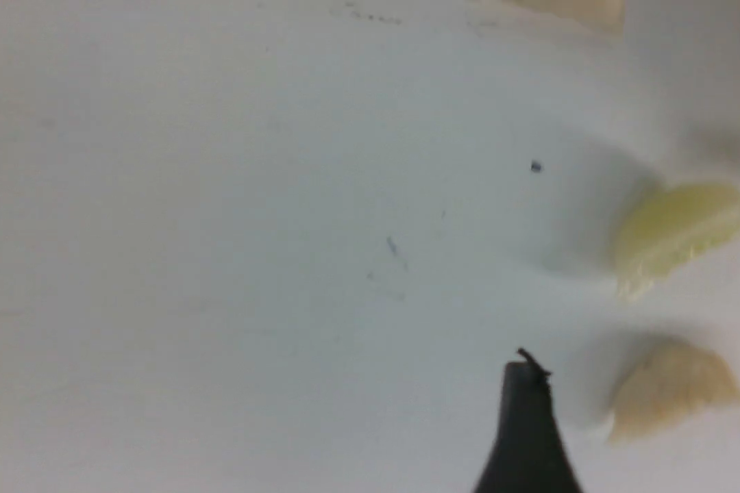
> Before I do anything, I need to know how wide the cream dumpling is.
1.3 in
> From end to end, how long is the cream dumpling?
2.0 in
